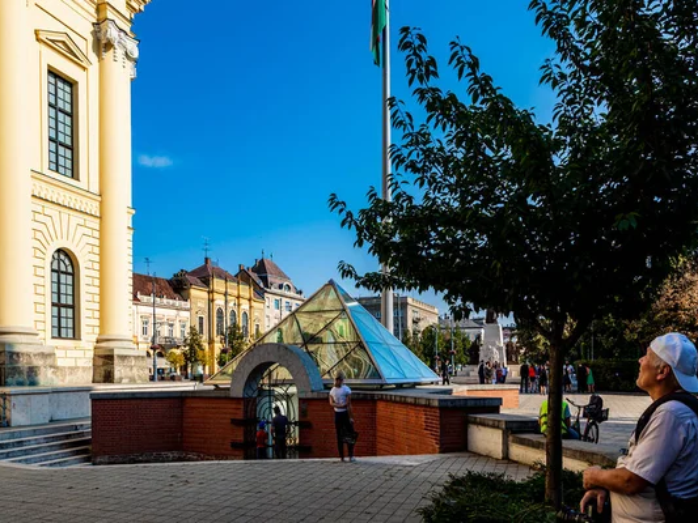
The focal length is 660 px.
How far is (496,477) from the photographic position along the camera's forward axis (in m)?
6.78

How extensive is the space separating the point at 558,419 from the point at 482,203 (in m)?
2.17

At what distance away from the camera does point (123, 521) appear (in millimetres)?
7027

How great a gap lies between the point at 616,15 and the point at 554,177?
140 cm

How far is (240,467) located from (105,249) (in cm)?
2119

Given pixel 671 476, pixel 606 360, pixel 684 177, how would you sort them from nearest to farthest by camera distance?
1. pixel 671 476
2. pixel 684 177
3. pixel 606 360

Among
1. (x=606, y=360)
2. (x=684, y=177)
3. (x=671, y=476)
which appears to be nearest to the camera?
(x=671, y=476)

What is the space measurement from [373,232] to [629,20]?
130 inches

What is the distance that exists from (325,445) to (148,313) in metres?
68.9

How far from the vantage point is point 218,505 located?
25.4 ft

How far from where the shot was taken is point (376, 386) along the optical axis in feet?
54.2

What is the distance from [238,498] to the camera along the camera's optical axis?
807 centimetres

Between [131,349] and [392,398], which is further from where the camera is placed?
[131,349]

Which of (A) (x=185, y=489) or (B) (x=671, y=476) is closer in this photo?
(B) (x=671, y=476)

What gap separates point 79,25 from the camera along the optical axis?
28973 mm

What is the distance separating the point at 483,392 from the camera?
22382 mm

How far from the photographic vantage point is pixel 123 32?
102 feet

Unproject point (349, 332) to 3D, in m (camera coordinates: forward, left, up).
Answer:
(17.81, 0.00, -1.93)

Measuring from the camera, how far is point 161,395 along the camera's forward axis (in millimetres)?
16305

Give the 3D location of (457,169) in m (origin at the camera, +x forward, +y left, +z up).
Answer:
(6.63, -1.09, 0.93)

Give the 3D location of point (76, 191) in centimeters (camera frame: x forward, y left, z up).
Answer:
(2782, 1151, 296)

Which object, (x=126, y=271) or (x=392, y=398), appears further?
(x=126, y=271)

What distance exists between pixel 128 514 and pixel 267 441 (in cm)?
822
